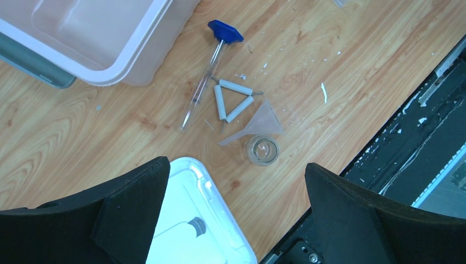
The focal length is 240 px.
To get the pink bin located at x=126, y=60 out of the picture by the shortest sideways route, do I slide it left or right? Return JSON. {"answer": "left"}
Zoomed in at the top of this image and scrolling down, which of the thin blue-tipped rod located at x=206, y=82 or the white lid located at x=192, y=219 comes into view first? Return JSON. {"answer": "the thin blue-tipped rod"}
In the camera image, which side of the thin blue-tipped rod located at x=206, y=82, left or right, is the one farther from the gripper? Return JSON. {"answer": "left"}
